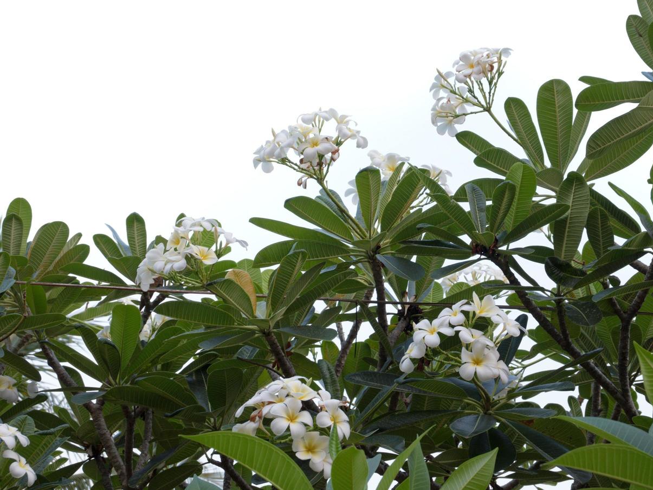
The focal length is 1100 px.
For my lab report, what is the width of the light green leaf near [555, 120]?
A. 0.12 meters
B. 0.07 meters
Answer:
B.
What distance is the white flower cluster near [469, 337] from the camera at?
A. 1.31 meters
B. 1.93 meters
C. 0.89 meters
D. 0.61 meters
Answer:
B.
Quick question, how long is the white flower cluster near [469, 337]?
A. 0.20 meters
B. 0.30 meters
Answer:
A.
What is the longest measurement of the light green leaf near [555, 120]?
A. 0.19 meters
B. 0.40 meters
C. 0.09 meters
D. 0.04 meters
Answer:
A.
